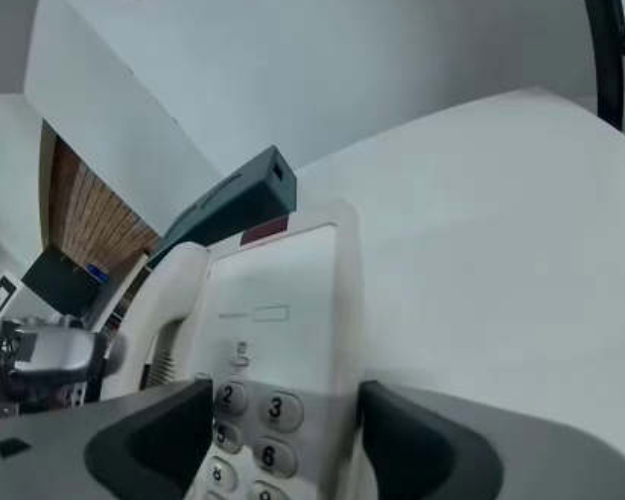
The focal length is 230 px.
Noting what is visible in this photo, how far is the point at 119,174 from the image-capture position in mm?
492

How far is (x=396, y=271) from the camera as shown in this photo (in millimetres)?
163

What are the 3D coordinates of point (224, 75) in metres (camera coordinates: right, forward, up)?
(-0.138, 0.321, 0.297)

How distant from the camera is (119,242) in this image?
1115 millimetres

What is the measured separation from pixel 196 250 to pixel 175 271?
0.85 inches

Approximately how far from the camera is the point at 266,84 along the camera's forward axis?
0.33 meters

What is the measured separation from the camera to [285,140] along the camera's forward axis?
1.296 feet

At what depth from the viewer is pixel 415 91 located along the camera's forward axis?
30.1 centimetres

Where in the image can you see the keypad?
(257, 471)

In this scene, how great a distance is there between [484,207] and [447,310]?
9.2 centimetres

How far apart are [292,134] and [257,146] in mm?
72

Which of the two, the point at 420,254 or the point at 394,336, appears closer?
the point at 394,336

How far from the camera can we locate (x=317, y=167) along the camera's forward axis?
36.9 cm

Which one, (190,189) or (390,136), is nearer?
(390,136)

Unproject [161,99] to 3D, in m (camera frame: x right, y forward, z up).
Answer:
(-0.281, 0.352, 0.302)

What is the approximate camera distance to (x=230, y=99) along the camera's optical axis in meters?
0.35

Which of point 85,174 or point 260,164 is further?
point 85,174

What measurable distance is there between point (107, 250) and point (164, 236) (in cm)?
146.3
